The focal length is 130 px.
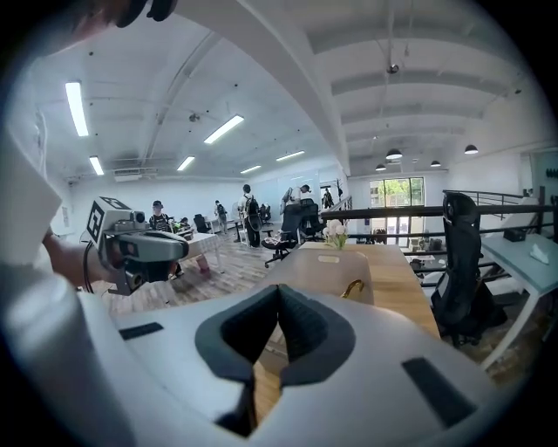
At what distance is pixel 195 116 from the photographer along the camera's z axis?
1645mm

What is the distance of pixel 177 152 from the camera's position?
149.26 inches

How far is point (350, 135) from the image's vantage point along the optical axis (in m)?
4.31

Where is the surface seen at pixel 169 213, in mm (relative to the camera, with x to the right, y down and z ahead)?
(-4371, -322, 4342)

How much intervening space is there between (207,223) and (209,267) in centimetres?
367.2

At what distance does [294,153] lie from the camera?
471.4cm

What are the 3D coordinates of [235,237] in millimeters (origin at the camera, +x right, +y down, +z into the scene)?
(-1745, 622, 5108)

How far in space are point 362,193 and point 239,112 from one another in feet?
21.69

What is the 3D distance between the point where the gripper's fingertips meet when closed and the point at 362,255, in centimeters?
38.6

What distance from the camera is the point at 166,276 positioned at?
179mm

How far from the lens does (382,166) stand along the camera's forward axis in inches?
198.13

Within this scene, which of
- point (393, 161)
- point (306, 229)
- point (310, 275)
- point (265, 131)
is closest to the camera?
point (310, 275)

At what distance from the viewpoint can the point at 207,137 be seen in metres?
2.41

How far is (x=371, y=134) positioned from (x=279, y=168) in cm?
416.5

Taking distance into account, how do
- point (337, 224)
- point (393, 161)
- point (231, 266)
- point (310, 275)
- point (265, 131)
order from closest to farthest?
point (310, 275) < point (337, 224) < point (231, 266) < point (265, 131) < point (393, 161)

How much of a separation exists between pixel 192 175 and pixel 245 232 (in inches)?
150.67

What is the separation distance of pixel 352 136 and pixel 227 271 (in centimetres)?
615.9

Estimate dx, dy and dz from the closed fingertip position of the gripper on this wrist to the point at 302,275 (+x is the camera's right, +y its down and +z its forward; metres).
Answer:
(0.093, 0.151, 0.366)

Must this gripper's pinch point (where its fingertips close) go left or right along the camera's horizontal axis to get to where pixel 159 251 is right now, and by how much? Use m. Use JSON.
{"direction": "left", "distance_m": 0.156}

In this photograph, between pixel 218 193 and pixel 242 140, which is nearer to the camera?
pixel 242 140

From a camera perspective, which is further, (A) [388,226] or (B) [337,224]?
(A) [388,226]

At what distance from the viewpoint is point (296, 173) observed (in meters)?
5.66

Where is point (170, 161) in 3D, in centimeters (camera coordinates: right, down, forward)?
(-439.7, -244.5, 413.2)

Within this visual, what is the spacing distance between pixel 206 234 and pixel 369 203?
292.84 inches

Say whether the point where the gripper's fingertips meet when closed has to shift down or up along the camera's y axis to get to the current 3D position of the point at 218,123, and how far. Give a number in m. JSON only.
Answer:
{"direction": "up", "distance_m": 2.792}

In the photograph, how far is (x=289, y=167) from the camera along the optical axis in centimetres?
568.9

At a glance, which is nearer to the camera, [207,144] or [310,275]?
[310,275]
